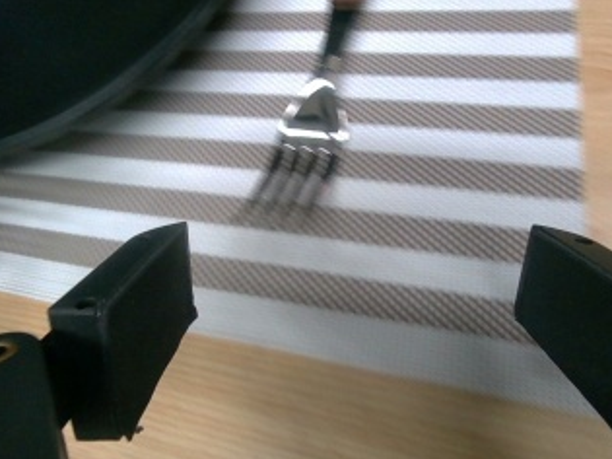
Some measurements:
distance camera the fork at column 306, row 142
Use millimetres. The depth is 154 millimetres.
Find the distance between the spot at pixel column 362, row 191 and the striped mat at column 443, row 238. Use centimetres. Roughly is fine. ~3 centimetres
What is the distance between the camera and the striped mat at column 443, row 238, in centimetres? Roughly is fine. Around 13 centimetres.
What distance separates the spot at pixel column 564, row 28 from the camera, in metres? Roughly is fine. Estimated at 0.15 metres.
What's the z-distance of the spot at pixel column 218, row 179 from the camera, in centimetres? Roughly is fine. Its depth is about 16 centimetres.
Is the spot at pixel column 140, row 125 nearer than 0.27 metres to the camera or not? Yes.
